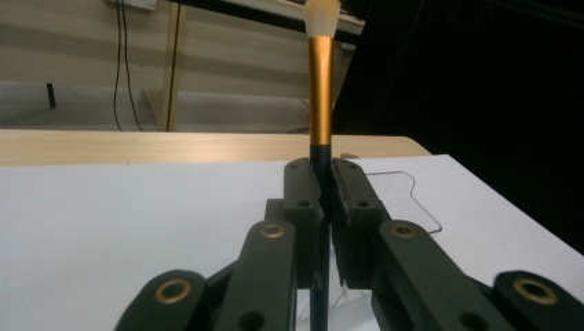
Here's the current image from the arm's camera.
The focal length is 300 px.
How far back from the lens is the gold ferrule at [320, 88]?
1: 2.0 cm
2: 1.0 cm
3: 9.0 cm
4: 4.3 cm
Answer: 3
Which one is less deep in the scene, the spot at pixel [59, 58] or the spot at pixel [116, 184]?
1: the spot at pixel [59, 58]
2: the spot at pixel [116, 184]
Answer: 2
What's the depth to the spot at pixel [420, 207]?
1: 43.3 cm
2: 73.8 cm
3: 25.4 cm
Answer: 1
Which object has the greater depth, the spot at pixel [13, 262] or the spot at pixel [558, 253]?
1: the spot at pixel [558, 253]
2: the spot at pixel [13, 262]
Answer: 1
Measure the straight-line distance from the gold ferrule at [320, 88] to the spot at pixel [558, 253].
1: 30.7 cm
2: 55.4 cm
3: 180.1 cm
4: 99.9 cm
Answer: 2
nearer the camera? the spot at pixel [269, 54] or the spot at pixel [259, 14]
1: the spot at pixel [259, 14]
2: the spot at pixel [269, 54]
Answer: 1
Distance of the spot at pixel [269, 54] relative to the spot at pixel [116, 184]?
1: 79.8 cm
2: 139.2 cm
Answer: 2
